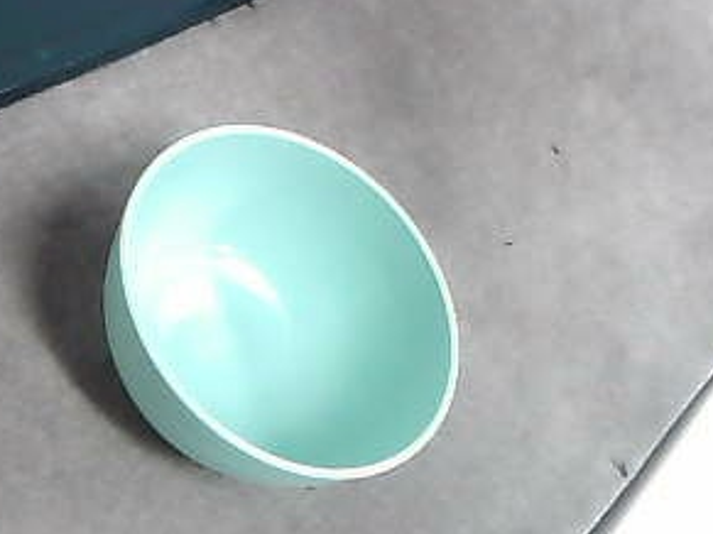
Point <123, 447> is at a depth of 34.6 cm.
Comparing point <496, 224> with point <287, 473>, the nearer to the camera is point <287, 473>.
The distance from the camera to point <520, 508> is 42.9 cm.
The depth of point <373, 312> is 39.4 cm.
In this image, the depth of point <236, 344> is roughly 38.8 cm.
